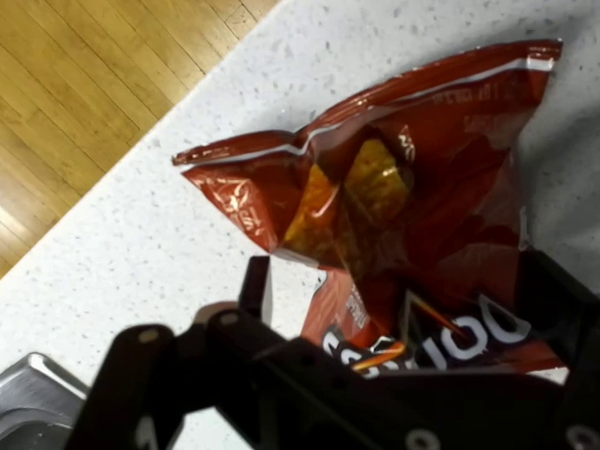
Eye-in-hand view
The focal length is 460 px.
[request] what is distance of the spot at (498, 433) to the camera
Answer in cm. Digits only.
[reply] 8.1
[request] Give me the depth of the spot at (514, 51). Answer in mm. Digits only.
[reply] 145
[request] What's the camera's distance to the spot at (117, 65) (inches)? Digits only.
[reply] 40.2
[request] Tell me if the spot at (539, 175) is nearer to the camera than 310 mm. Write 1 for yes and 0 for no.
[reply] 1
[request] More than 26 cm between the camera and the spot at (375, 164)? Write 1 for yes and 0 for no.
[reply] 0
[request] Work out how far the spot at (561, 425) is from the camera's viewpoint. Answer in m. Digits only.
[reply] 0.072
